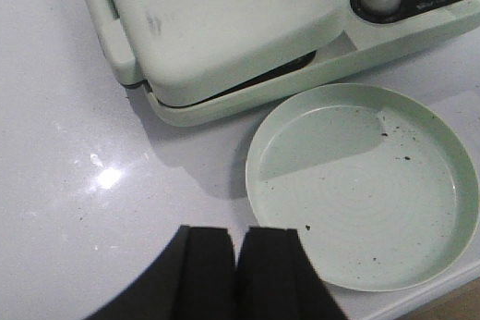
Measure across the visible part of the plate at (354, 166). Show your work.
True size ~ 18.6 cm
Opposite edges: (277, 108), (453, 261)
Apparent size = sqrt((453 - 277)**2 + (261 - 108)**2) = 233 px
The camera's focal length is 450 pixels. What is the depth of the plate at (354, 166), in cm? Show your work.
Distance = focal length * true size / apparent size = 450 * 18.6 / 233 = 35.9 cm
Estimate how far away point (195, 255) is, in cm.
10.1
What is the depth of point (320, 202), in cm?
38.1
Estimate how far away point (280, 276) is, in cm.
9.3
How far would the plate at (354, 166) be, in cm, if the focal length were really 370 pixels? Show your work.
Distance = focal length * true size / apparent size = 370 * 18.6 / 233 = 29.5 cm
